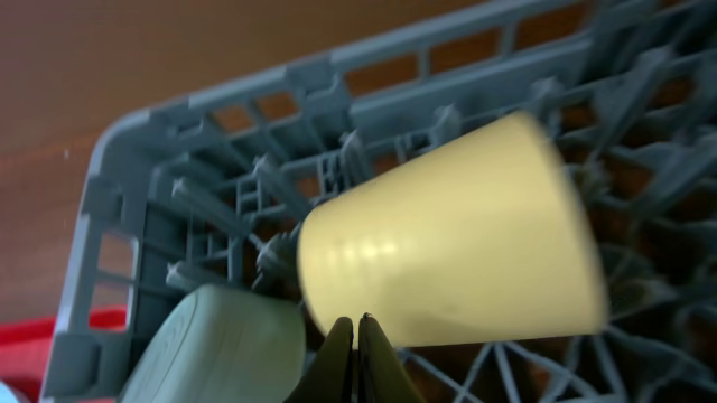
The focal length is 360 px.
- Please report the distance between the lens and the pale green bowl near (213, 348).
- 15.0 cm
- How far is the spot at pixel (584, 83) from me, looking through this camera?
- 26.5 cm
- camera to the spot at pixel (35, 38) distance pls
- 47.5 cm
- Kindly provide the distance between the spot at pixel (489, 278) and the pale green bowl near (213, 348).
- 11.4 cm
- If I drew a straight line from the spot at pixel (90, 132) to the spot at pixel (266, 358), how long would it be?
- 38.0 cm
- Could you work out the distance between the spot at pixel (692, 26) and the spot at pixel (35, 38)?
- 69.1 cm
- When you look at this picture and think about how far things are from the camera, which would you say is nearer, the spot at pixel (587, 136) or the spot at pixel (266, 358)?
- the spot at pixel (266, 358)
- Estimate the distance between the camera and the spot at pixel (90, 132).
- 40.1 cm
